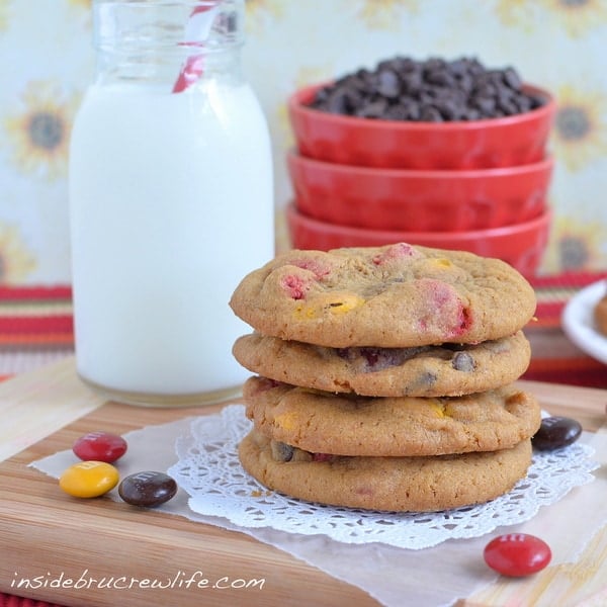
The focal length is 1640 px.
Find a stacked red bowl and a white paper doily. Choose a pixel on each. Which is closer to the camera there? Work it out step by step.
Stacked red bowl: at (422, 181), depth ≈ 54.8 cm
White paper doily: at (347, 523), depth ≈ 39.4 cm
Compare the depths: 39.4 < 54.8
Closer to the camera: white paper doily
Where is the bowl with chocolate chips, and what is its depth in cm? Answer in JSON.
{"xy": [423, 117], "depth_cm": 55.4}
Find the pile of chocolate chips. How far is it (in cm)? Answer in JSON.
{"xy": [427, 91], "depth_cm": 56.3}
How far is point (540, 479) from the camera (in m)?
0.416
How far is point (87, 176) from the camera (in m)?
0.462
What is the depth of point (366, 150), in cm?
55.6
